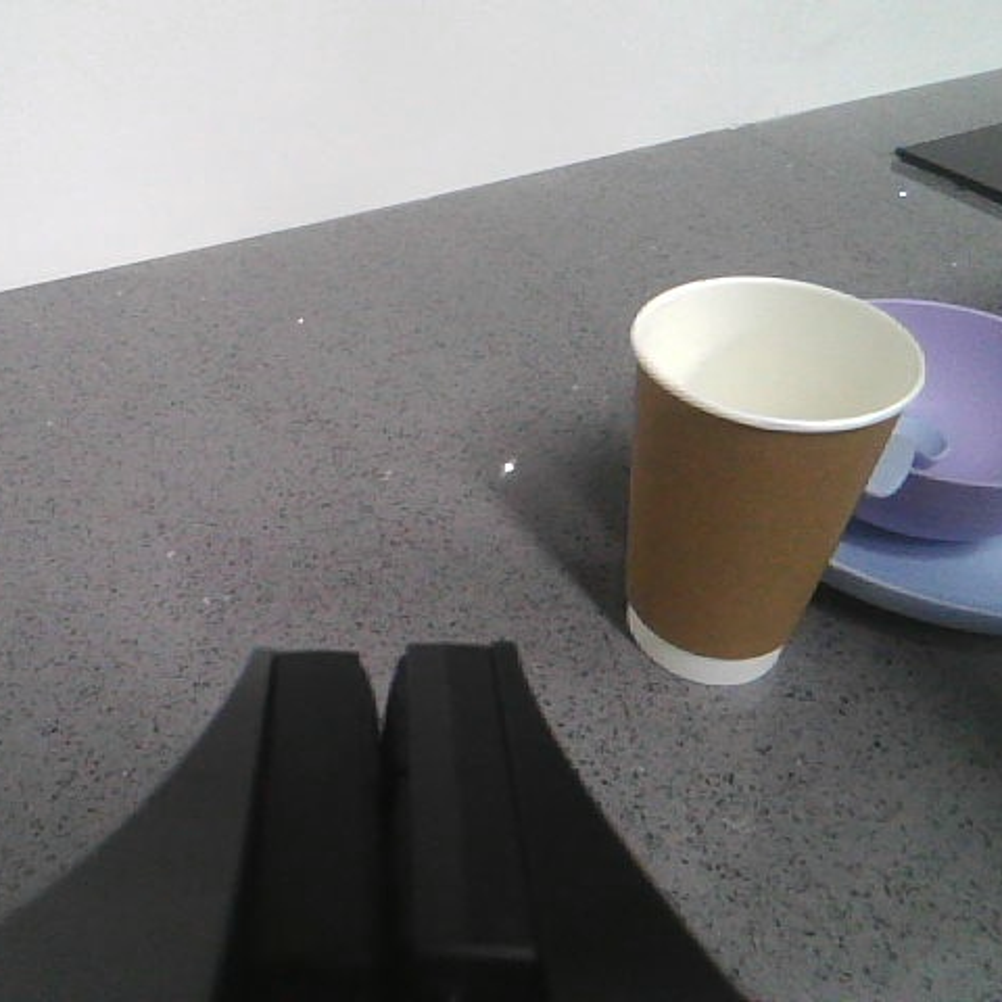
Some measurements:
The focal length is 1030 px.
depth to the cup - 14 in
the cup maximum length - 5 in
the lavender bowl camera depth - 19 in
